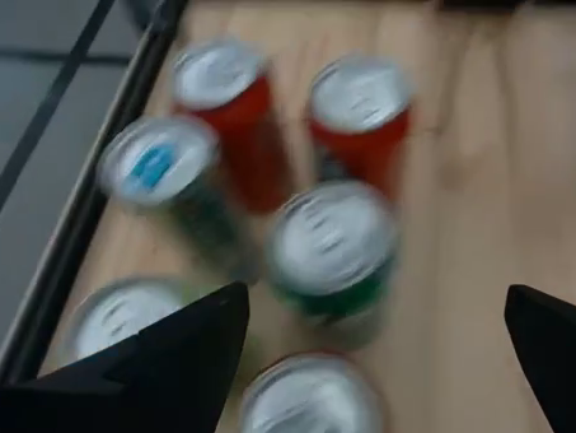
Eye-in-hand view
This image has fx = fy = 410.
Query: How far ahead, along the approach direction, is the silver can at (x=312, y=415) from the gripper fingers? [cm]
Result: 2.1 cm.
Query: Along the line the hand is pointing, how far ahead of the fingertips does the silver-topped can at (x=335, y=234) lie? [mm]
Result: 72 mm.
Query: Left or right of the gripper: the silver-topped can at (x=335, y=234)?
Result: Left.
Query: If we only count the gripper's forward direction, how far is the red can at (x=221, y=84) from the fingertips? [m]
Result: 0.143 m.
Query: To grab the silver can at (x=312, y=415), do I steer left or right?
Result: Left.
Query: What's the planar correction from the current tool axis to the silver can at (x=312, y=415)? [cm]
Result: Left by 2.2 cm and down by 5.8 cm.
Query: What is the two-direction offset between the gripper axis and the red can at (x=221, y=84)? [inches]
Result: Left by 3.1 in and up by 2.2 in.
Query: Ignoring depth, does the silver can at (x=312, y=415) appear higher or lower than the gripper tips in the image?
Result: Lower.
